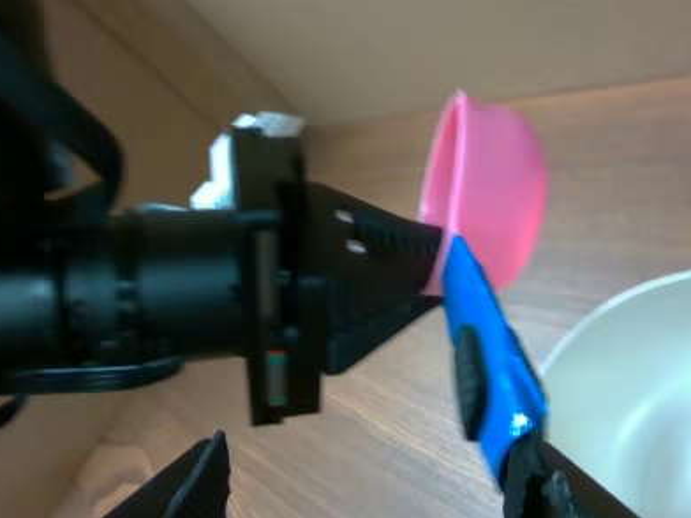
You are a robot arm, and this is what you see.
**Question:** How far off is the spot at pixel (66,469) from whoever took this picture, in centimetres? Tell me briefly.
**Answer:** The spot at pixel (66,469) has a depth from the camera of 82.1 centimetres.

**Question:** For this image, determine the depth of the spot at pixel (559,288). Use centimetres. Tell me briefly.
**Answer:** The spot at pixel (559,288) lies at roughly 43.6 centimetres from the camera.

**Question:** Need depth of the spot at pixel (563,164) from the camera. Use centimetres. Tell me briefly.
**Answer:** The estimated depth of the spot at pixel (563,164) from the camera is 50.9 centimetres.

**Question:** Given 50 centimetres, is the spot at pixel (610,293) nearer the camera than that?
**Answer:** yes

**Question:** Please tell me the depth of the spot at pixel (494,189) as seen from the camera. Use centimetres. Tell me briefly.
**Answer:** The camera sees the spot at pixel (494,189) at a depth of 18.5 centimetres.

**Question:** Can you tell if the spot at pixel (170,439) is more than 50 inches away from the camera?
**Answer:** no

